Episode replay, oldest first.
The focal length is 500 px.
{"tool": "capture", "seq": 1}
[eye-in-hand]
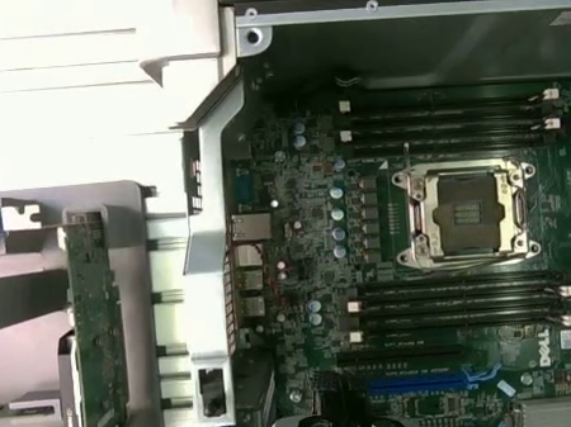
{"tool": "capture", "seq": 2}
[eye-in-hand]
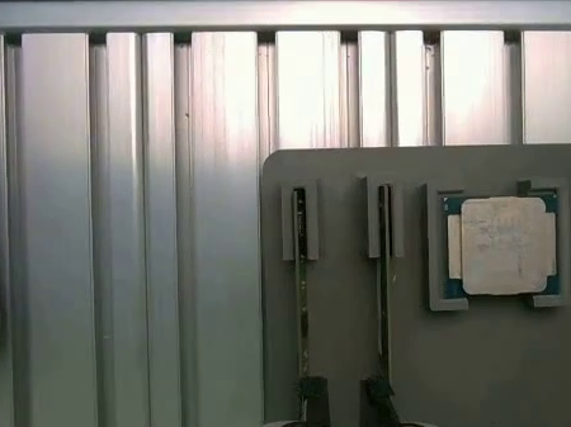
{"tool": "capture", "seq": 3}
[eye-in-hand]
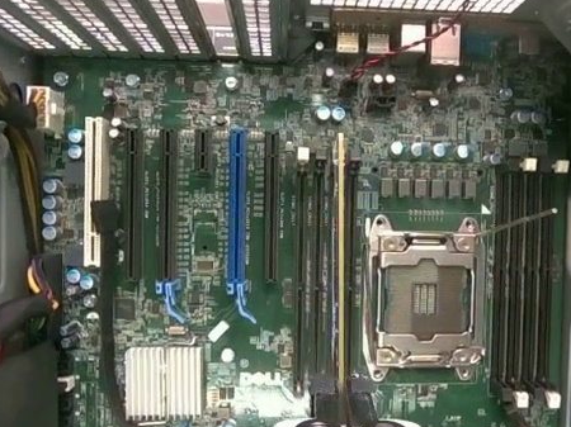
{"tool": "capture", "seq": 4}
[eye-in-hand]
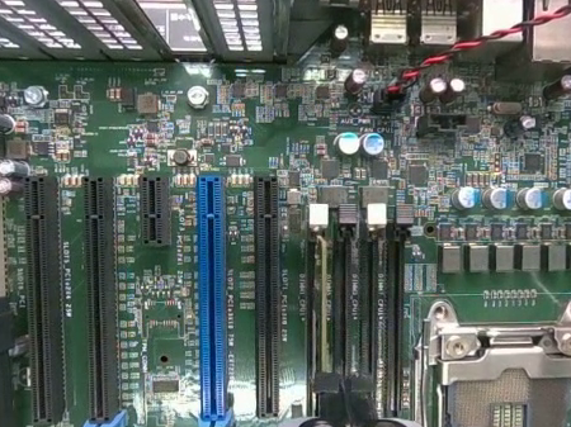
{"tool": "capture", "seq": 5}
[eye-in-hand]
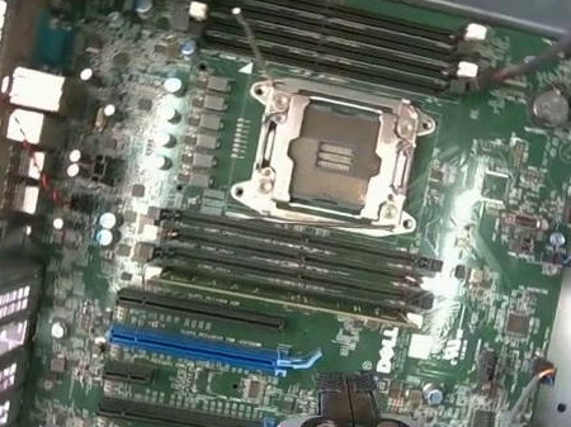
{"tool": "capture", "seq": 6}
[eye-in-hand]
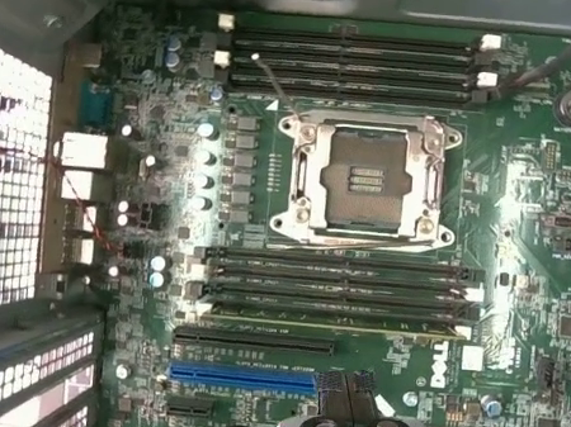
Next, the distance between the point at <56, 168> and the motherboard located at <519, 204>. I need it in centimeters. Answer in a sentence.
Measured point to point, the point at <56, 168> and the motherboard located at <519, 204> are 25.1 cm apart.
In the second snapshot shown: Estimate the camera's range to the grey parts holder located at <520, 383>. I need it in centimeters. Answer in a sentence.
Along the camera's viewing axis, the grey parts holder located at <520, 383> is 22.7 cm out.
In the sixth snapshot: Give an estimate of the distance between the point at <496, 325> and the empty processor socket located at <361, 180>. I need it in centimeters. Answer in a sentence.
A string stretched from the point at <496, 325> to the empty processor socket located at <361, 180> would measure 11.1 cm.
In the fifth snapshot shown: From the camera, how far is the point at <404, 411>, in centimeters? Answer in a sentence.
From where the picture was taken, the point at <404, 411> is about 27.8 cm away.
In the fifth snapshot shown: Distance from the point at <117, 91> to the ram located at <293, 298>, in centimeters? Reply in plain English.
Straight-line distance, the ram located at <293, 298> to the point at <117, 91>: 14.7 cm.
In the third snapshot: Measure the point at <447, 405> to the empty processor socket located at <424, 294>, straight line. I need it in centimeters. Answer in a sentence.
A straight line from the point at <447, 405> to the empty processor socket located at <424, 294> would be 7.3 cm long.
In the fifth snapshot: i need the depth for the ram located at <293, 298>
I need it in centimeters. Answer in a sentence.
The ram located at <293, 298> is at a depth of 27.6 cm.
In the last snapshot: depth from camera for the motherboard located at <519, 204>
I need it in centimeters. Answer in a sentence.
The distance from the camera to the motherboard located at <519, 204> is 27.3 cm.
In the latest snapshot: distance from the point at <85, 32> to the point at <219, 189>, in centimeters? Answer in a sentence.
The point at <219, 189> lies at a distance from the point at <85, 32> of about 11.2 cm.
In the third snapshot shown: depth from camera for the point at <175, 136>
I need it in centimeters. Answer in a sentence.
The image puts the point at <175, 136> at a depth of 30.0 cm.
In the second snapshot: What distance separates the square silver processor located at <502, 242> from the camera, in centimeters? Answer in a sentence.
From where the picture was taken, the square silver processor located at <502, 242> is about 21.5 cm away.
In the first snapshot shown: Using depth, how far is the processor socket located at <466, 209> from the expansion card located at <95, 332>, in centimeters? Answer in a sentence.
The direct distance between the processor socket located at <466, 209> and the expansion card located at <95, 332> works out to 25.9 cm.
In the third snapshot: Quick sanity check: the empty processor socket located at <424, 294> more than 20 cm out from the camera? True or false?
True.
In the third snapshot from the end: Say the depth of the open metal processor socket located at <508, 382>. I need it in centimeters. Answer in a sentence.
Relative to the camera, the open metal processor socket located at <508, 382> sits at a depth of 19.0 cm.
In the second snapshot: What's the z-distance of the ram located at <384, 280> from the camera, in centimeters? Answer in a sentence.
The range from the camera to the ram located at <384, 280> is 20.7 cm.
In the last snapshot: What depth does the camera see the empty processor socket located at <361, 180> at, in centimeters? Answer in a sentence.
The camera depth at the empty processor socket located at <361, 180> is 27.9 cm.
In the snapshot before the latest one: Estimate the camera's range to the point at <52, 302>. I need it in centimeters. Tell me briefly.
The point at <52, 302> sits 27.8 cm from the camera.
